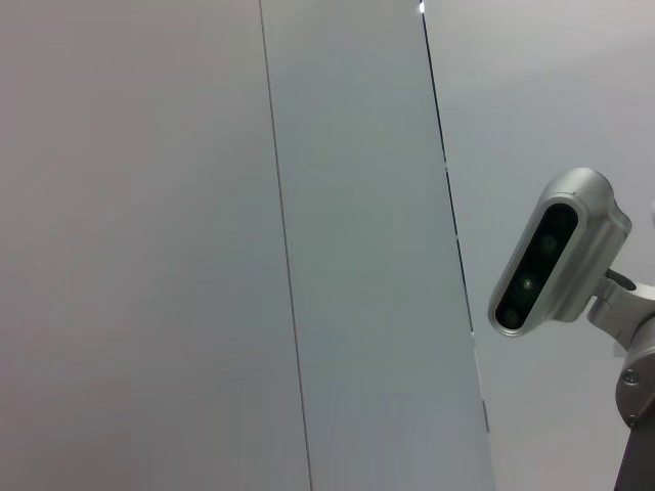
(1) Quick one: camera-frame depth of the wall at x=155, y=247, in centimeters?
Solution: About 46.9cm.
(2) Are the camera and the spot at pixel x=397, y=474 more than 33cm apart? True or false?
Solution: True.
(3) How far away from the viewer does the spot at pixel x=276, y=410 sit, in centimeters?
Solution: Depth: 54.5cm.
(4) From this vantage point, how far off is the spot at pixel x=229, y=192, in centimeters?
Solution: Around 53.9cm.
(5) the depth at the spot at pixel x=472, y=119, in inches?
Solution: Maybe 33.5in.
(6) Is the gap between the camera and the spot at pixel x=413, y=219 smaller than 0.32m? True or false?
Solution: False.
